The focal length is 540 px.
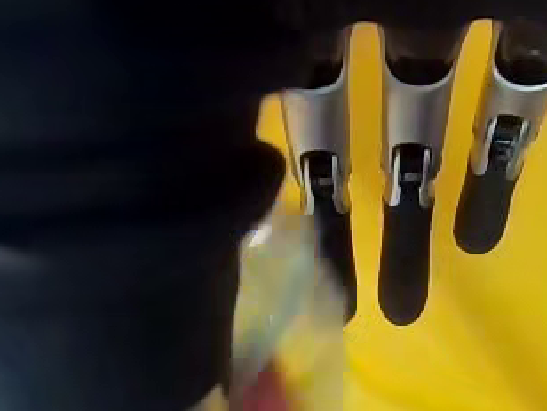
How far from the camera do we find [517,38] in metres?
0.091

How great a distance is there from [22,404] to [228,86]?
38 millimetres

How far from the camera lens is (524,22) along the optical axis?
7.7 cm

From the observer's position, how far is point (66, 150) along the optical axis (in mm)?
50

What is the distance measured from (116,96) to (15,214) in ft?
0.044

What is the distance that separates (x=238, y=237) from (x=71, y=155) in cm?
1.7

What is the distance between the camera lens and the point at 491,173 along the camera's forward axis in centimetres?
12.4

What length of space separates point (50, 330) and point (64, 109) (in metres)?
0.020

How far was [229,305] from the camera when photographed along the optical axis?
0.062 m

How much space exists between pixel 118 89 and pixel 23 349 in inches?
1.03

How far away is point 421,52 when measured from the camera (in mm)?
96

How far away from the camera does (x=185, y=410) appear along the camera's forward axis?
60 millimetres

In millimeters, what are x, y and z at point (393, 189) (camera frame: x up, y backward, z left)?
(4, -126, -28)

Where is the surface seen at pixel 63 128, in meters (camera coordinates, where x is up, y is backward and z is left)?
(0.006, -0.050, 0.017)

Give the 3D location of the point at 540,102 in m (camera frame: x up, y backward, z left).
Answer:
(0.021, -0.108, -0.054)

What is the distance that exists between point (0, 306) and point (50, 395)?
0.035 ft

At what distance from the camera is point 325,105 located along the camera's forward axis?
0.392 ft

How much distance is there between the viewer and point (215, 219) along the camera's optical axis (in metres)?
0.055
